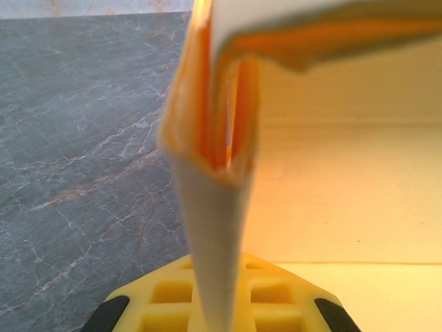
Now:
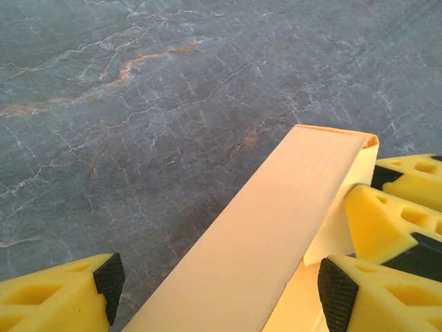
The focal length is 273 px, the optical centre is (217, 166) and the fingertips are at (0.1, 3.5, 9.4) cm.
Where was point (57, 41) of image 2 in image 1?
[100, 131]
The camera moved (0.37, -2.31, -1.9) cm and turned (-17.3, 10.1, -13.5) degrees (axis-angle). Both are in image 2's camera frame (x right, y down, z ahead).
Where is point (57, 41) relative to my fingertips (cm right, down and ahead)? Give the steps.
Match in image 1: (100, 131)
Lens distortion: small
Corrected for the turn = (100, 131) rotated by (17.3, -10.1, 13.5) degrees = (45, -8)
Parallax in y = -8 - 41 = -49 px
Pixels from centre = -8 - 166 = -174 px
Depth = (focal length * move down - pixels from centre * move ahead) / parallax = (273 * (-2.31) - (-174) * (-1.9)) / (-49) = (-630.63 - 330.6) / (-49) = -961.23 / (-49) = 19.6 cm
Right of the camera ≈ -11.7 cm
Down from the camera ≈ -9.1 cm
Offset = (right, down, depth) - fingertips = (-11.7, -9.1, 19.6) - (0.1, 3.5, 9.4) = (-11.8, -12.6, 10.2) cm
Between the fingers? no
